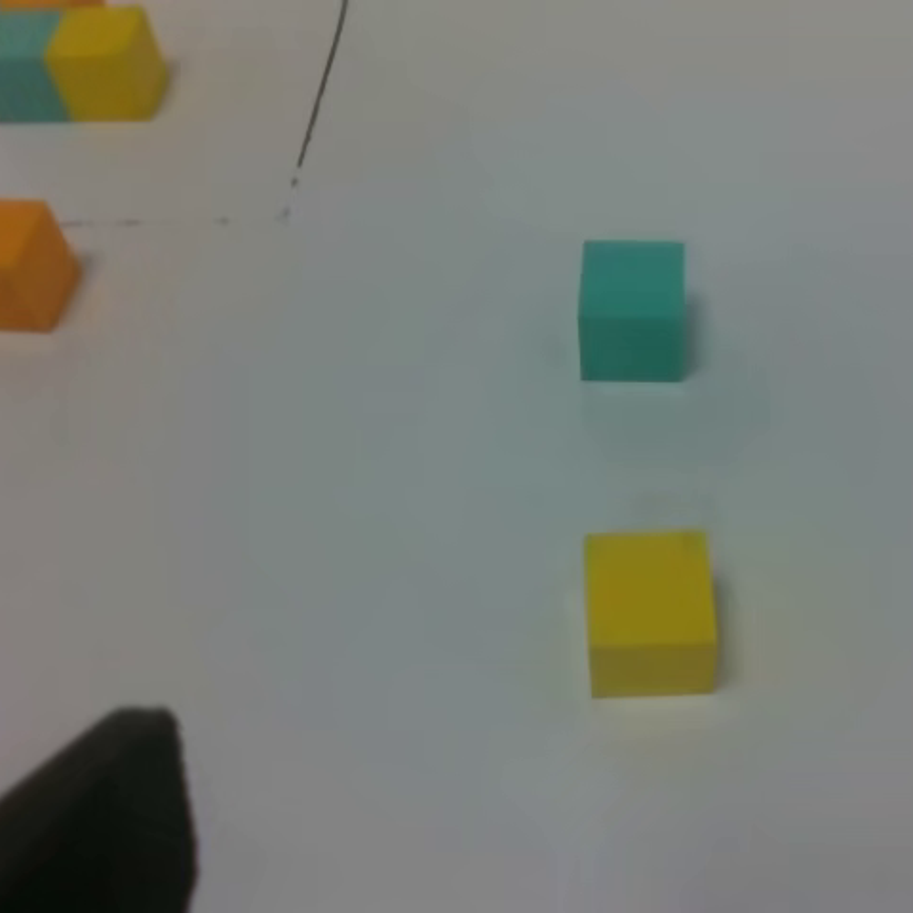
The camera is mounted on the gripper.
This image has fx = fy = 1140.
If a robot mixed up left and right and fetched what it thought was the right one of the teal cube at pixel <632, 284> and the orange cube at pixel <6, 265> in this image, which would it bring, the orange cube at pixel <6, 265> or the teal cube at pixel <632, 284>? the orange cube
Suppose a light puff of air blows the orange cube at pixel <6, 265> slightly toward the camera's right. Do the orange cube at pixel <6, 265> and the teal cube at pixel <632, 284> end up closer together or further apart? closer together
